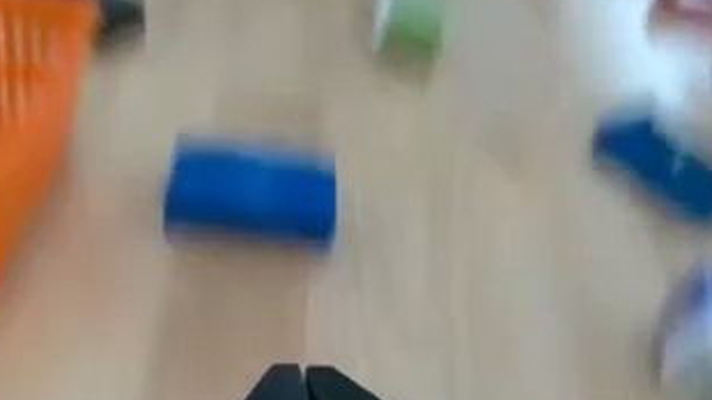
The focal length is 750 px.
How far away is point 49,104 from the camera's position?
0.230 m

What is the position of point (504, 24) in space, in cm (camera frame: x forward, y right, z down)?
(45.4, 8.2, -9.9)

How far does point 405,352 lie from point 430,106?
0.155 metres

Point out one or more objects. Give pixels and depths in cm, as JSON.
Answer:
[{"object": "blue block", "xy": [249, 194], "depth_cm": 26.7}]

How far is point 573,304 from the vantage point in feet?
0.927

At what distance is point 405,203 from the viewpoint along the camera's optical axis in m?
0.307

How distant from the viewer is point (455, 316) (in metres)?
0.264

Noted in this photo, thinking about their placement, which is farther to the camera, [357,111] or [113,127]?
[357,111]

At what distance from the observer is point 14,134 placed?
201 millimetres

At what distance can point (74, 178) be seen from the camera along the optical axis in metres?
0.277

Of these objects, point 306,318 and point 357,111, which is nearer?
point 306,318

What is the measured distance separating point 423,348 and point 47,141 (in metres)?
0.146

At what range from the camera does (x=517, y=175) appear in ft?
1.111

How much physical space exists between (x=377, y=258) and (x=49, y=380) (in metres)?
0.126

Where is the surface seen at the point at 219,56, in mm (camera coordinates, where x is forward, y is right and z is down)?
(369, -68, -71)

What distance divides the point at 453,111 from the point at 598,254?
3.95 inches

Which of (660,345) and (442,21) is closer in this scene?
(660,345)

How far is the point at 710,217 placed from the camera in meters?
0.333
